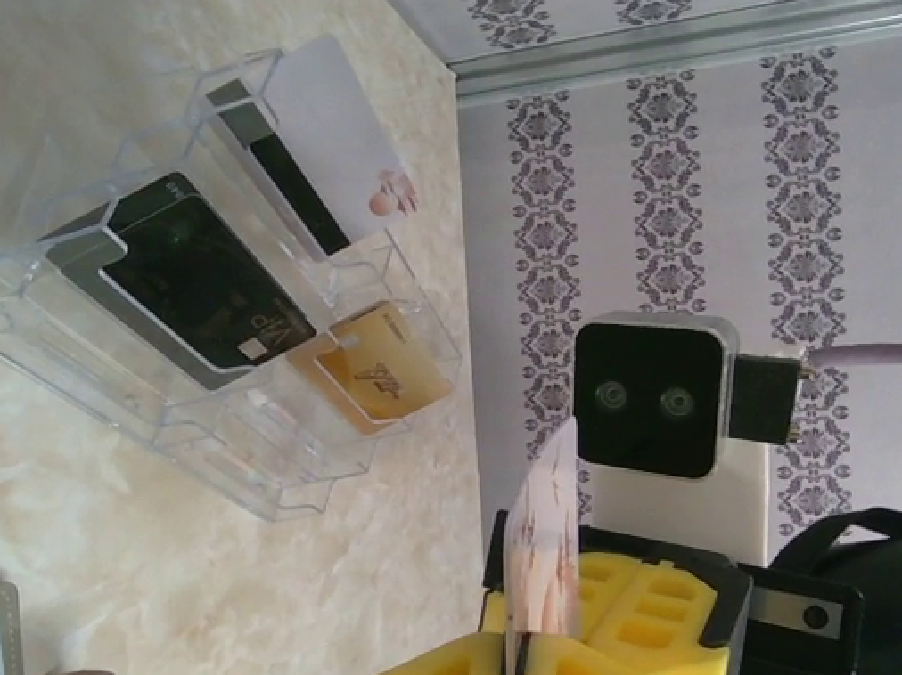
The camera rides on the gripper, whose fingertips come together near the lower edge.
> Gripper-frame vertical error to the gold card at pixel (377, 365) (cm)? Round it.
6 cm down
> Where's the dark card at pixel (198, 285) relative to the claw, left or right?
left
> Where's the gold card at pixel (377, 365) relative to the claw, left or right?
left
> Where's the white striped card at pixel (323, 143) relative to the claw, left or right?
left
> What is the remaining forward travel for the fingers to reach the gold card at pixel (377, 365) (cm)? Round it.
25 cm
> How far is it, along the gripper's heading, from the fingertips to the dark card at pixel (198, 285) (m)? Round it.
0.18 m
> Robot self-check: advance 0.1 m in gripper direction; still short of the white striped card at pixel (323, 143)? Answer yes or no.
yes
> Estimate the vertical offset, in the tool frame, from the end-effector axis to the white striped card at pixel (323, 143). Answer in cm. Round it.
5 cm up
